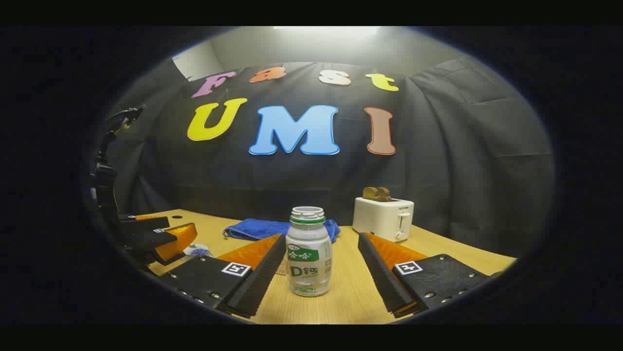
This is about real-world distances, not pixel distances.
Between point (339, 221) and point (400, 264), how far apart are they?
1.767 feet

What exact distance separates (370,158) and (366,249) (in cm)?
53.0

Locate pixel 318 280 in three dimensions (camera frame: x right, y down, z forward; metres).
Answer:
(0.008, 0.141, 0.157)

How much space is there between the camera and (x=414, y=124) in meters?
0.546

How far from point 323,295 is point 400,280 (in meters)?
0.176

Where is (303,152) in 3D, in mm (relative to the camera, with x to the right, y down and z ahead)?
(-31, -155, 566)

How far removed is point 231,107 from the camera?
537 millimetres

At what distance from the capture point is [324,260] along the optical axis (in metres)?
0.160

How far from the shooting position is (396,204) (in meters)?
0.358

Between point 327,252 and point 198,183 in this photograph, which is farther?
point 198,183

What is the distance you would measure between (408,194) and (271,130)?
2.277 feet

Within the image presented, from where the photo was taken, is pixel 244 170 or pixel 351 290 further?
pixel 244 170

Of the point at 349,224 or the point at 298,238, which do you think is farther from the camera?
the point at 349,224

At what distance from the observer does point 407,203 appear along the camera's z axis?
0.358 meters

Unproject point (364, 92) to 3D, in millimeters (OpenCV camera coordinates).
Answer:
(264, -534, 541)

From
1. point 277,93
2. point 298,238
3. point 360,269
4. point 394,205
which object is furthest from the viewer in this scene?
point 277,93

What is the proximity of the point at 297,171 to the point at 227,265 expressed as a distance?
523 millimetres

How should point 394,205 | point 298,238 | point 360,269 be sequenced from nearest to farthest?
point 298,238, point 360,269, point 394,205

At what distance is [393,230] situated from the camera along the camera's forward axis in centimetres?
35.6

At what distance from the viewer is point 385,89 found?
0.537 metres

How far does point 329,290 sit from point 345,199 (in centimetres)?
44.0

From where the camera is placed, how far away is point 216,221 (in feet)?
1.711

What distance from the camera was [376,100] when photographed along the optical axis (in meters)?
0.544
